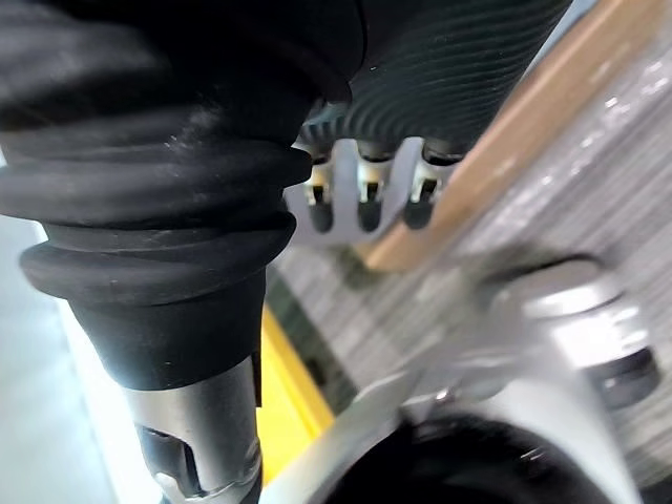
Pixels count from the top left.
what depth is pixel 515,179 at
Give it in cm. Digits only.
51.2

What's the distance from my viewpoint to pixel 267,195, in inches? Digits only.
2.4

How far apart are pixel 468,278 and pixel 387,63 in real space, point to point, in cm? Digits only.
55.2

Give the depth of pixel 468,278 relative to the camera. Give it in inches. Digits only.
22.1

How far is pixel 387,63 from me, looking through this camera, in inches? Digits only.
2.6

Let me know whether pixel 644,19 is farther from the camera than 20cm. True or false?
True.

